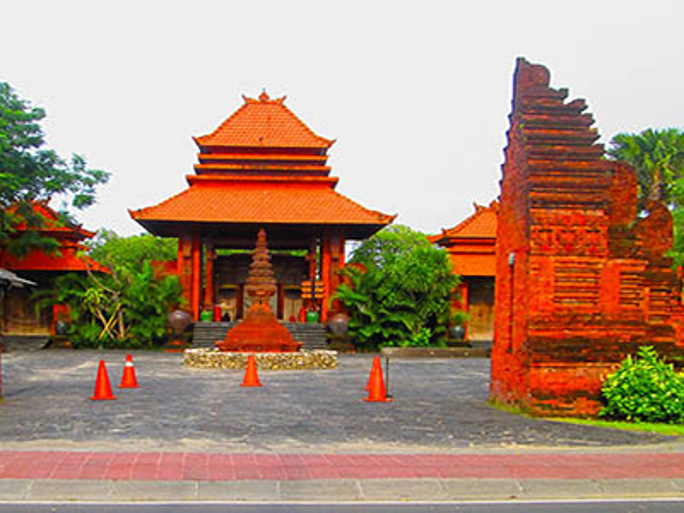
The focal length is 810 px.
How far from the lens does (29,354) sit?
78.4ft

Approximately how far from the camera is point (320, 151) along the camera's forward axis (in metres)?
30.6

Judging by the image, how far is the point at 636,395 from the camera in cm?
1005

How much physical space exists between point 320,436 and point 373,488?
2.41m

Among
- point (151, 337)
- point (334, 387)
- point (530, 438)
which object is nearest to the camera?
point (530, 438)

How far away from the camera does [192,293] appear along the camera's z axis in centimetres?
2785

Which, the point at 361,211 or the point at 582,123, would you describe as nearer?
the point at 582,123

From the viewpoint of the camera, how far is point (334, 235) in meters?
28.7

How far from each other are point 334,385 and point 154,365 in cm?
664

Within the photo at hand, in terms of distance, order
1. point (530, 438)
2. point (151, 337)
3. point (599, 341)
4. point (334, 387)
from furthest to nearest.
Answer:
1. point (151, 337)
2. point (334, 387)
3. point (599, 341)
4. point (530, 438)

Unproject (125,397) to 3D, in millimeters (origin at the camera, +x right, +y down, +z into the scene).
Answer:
(-3276, 2136, 12103)

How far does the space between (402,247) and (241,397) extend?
33310 mm

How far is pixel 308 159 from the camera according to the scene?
30.3m

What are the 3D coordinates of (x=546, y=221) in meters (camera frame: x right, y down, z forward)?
(2.55, -0.44, 10.40)

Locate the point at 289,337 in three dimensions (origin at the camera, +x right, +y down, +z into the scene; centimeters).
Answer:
(-131, 202, 2018)

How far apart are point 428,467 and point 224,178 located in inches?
938

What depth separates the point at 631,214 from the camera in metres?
11.0

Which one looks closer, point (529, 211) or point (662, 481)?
point (662, 481)

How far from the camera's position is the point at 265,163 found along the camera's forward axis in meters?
30.3

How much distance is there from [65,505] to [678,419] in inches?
287

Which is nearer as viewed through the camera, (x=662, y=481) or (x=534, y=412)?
(x=662, y=481)

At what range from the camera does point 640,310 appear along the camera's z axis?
10.7m

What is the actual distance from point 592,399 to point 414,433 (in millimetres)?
2608
